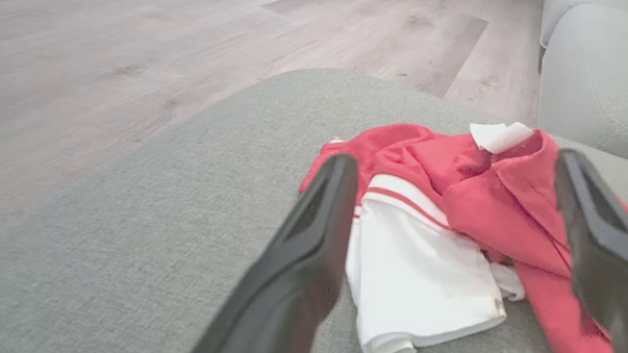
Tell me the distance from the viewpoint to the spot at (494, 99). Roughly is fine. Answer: Approximately 60 inches.
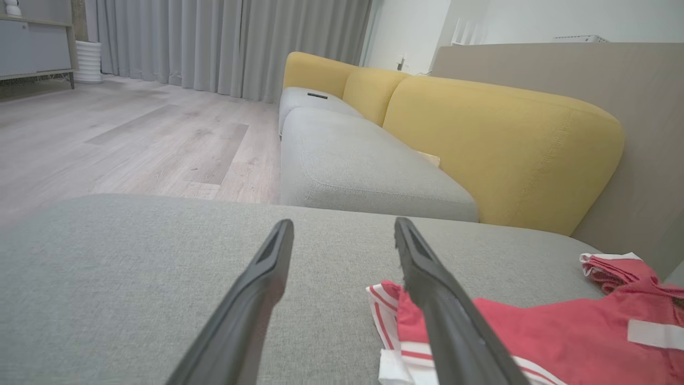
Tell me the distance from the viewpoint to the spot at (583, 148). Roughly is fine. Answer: Approximately 26 inches.
